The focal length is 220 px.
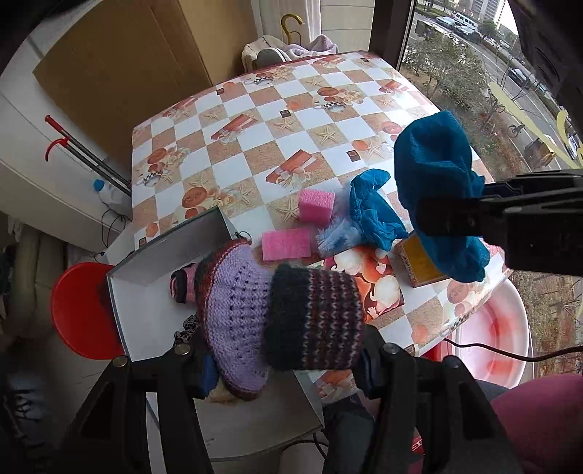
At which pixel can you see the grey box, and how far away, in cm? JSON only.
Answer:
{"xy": [145, 313], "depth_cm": 30.7}

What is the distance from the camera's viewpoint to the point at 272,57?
480mm

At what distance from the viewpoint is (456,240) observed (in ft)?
0.31

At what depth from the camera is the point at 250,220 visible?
360mm

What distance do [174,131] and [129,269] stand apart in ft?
1.17

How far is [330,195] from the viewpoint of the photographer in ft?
0.93

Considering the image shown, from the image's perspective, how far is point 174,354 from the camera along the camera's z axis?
0.235 feet

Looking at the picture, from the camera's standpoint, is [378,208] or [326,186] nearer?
[378,208]

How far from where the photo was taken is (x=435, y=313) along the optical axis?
0.941 ft

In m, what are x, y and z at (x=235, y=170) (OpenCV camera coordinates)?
(-0.093, -0.146, 0.390)

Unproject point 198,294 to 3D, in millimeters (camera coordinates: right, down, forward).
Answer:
(-35, 18, 84)

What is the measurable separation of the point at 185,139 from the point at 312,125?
0.28 metres

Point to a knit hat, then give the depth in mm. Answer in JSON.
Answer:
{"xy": [291, 317], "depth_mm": 77}

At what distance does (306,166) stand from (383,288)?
0.25 meters

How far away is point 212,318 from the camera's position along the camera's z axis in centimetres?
7.9

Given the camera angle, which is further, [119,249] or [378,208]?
[119,249]

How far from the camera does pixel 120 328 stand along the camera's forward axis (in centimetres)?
22.9

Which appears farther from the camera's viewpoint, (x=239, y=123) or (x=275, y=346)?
(x=239, y=123)

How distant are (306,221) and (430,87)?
3571mm
